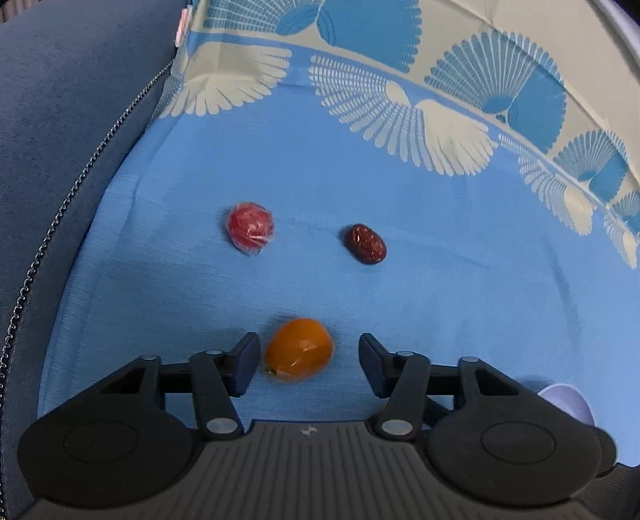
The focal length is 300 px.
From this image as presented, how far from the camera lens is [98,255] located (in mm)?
173

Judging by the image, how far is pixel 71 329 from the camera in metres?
0.147

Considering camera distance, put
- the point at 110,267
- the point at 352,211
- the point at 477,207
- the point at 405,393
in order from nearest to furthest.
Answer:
the point at 405,393 → the point at 110,267 → the point at 352,211 → the point at 477,207

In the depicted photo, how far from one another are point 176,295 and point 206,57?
29.4cm

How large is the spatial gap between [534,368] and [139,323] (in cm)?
33.7

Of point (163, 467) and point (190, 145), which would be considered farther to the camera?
point (190, 145)

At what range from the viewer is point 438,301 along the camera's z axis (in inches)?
8.91

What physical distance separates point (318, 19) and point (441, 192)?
0.827 feet

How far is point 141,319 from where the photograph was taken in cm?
16.8

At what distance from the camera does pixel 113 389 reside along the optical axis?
0.068 metres

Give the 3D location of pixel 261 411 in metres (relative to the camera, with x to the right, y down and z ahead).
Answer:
(-0.030, 0.087, 0.163)

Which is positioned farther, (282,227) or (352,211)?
(352,211)

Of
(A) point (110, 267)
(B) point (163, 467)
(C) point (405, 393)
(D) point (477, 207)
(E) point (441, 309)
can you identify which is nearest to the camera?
(B) point (163, 467)

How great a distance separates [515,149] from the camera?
0.362m

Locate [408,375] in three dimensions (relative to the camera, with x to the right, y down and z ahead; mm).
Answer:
(30, 33, 84)

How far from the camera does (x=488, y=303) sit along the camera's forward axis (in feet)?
0.776

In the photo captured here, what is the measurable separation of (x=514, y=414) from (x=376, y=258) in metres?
0.169

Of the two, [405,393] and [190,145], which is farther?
[190,145]

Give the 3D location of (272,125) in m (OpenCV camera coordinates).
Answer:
(-0.040, -0.146, 0.277)

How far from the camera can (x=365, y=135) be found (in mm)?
295

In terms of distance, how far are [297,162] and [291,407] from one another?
0.203 metres

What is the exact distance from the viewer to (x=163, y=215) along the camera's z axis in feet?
0.664

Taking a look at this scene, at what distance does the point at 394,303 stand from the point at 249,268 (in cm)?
11.0
